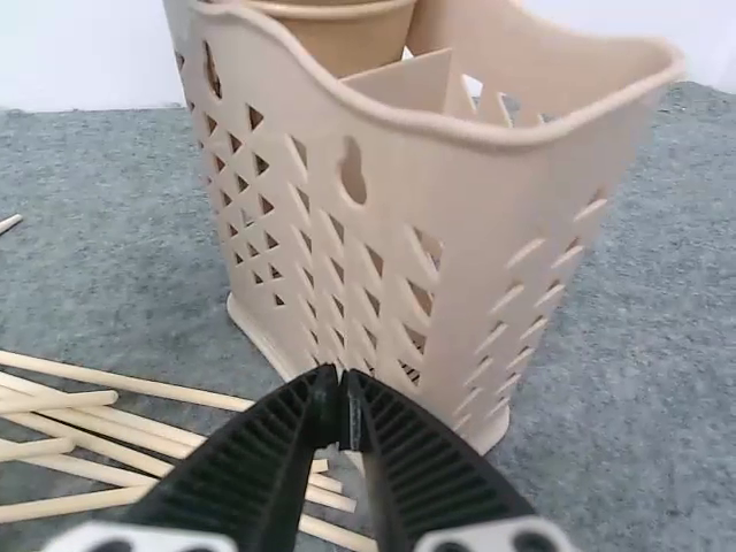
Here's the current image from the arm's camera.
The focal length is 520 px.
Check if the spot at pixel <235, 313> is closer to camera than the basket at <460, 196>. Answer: no
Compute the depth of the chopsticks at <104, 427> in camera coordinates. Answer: Somewhere near 20.7 cm.
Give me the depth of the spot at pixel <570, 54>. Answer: The depth is 14.1 cm.
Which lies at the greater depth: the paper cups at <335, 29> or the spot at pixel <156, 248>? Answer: Probably the spot at pixel <156, 248>.
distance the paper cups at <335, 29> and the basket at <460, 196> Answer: They're about 7.3 cm apart.
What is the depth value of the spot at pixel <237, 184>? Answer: Roughly 18.4 cm from the viewpoint.
